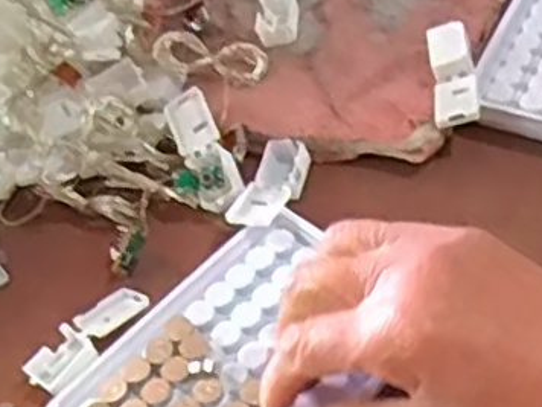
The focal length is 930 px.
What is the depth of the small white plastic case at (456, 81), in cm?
41.5
